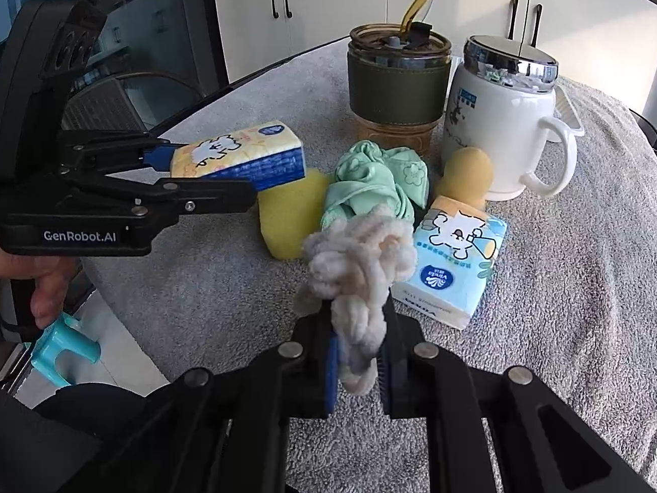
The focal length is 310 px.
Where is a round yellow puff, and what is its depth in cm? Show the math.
Position in the image: (468, 178)
Edge pixels: (459, 201), (478, 148)
Size in the image = sqrt((478 - 459)**2 + (201 - 148)**2) = 56 px
Actual size ~ 3.8 cm
Distance = focal length * actual size / size in the image = 310 * 3.8 / 56 = 21.0 cm
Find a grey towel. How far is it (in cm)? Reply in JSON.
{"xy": [596, 298], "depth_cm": 16.3}
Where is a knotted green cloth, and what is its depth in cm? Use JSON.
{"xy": [372, 175], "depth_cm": 18.0}
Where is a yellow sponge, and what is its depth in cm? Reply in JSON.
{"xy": [291, 209], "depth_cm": 19.2}
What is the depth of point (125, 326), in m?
0.160
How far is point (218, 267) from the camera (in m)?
0.196
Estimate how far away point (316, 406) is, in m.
0.063
